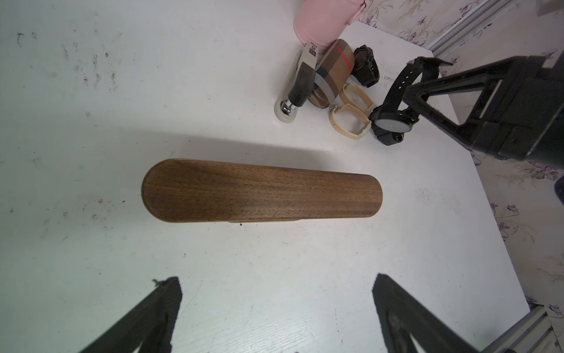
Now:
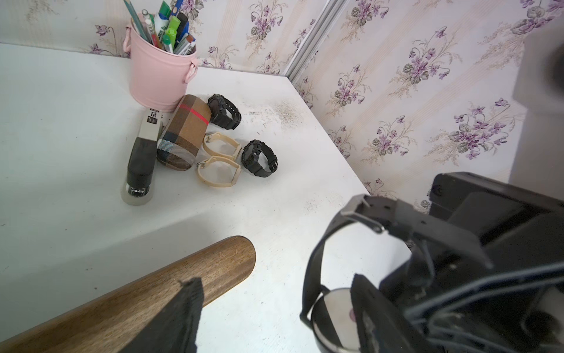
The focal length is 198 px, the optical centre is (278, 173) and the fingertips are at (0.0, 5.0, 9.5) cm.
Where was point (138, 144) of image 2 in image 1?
[304, 67]
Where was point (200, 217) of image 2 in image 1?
[324, 154]
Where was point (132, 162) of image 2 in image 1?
[299, 79]
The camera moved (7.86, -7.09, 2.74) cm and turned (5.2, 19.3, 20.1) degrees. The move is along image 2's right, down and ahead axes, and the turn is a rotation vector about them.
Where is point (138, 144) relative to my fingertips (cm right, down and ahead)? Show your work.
In image 1: (304, 67)
Lens distortion: small
Without the rotation = (304, 67) rotated by (-5.2, -19.3, -20.1) degrees = (203, 94)
Shift in x = 203 − 138 = 65 px
Pixels from centre = 203 − 278 = -75 px
Depth = (focal length × move right − pixels from centre × move ahead) ÷ shift = (198 × 7.86 − (-75) × 2.74) ÷ 65 = (1556.28 − (-205.5)) ÷ 65 = 1761.78 ÷ 65 = 27.1 cm
Right of the camera ≈ -19.1 cm
Down from the camera ≈ -3.8 cm
Offset = (right, down, depth) − fingertips = (-19.1, -3.8, 27.1) − (0.0, 5.0, 9.5) = (-19.1, -8.8, 17.6) cm
Between the fingers? no
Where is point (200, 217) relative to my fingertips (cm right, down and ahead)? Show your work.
In image 1: (324, 154)
Lens distortion: small
Without the rotation = (324, 154) rotated by (-5.2, -19.3, -20.1) degrees = (252, 169)
Shift in x = 252 − 200 = 52 px
Pixels from centre = 252 − 278 = -26 px
Depth = (focal length × move right − pixels from centre × move ahead) ÷ shift = (198 × 7.86 − (-26) × 2.74) ÷ 52 = (1556.28 − (-71.24)) ÷ 52 = 1627.52 ÷ 52 = 31.3 cm
Right of the camera ≈ -12.3 cm
Down from the camera ≈ 6.5 cm
Offset = (right, down, depth) − fingertips = (-12.3, 6.5, 31.3) − (0.0, 5.0, 9.5) = (-12.3, 1.5, 21.8) cm
Between the fingers? no
